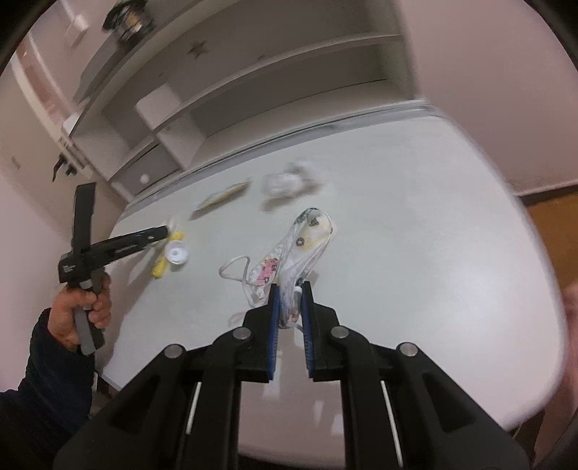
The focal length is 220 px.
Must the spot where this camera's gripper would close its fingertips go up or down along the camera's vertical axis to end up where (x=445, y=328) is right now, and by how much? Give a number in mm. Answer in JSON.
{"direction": "down", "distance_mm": 27}

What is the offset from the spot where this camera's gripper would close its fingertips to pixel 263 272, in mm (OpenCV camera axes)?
(-22, -8, 51)

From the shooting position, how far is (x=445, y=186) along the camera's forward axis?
0.178 meters

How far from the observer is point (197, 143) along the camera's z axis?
48.3 centimetres

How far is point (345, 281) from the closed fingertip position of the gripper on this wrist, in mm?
60

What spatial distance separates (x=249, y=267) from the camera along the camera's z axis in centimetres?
21.7

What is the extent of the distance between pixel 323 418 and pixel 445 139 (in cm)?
31.9

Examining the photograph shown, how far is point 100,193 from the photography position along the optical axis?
595mm

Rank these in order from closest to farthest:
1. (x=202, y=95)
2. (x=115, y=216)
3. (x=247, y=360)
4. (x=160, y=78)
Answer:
(x=247, y=360), (x=202, y=95), (x=160, y=78), (x=115, y=216)

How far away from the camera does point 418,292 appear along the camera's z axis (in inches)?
5.56

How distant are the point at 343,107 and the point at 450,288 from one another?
0.340 meters

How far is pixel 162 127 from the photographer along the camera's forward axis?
0.348 meters

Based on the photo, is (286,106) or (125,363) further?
(286,106)

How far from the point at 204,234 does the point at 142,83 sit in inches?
18.69

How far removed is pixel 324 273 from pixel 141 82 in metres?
0.614

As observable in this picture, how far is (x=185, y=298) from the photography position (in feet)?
0.747

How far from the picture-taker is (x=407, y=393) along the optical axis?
0.154 ft

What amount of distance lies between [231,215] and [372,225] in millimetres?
174

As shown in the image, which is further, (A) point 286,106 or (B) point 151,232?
(A) point 286,106

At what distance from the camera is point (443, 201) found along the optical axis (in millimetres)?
171

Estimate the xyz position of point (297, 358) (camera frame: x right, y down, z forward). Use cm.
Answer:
(0.5, 9.1, 15.0)

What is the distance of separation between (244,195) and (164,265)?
14.9 cm

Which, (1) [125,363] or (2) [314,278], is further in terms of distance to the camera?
(1) [125,363]

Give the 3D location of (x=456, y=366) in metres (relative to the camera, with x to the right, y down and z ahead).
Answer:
(0.112, 0.087, 0.099)

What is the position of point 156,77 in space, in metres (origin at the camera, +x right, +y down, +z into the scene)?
(-0.326, -0.391, 0.362)

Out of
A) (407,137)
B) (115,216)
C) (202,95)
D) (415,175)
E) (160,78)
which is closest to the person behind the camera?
(415,175)

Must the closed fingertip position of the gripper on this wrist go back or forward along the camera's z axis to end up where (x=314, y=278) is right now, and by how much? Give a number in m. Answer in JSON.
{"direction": "forward", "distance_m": 0.054}
